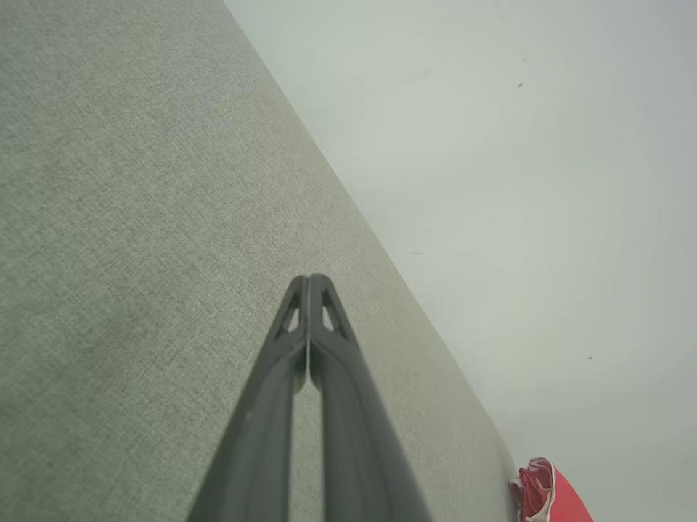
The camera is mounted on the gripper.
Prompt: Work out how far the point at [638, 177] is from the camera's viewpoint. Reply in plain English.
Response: The distance between the lens and the point at [638, 177] is 56.2 cm.

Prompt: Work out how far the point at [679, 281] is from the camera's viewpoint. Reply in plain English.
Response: The distance between the lens and the point at [679, 281] is 63.3 cm.

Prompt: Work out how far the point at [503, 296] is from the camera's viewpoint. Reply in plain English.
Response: The distance between the lens and the point at [503, 296] is 67.7 cm.

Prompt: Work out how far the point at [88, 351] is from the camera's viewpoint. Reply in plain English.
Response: The distance between the lens and the point at [88, 351] is 12.5 cm.

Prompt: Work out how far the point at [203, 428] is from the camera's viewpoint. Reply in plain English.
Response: The distance between the lens and the point at [203, 428] is 15.5 cm.

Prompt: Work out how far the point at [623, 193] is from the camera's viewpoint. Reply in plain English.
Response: The distance between the lens and the point at [623, 193] is 57.5 cm.

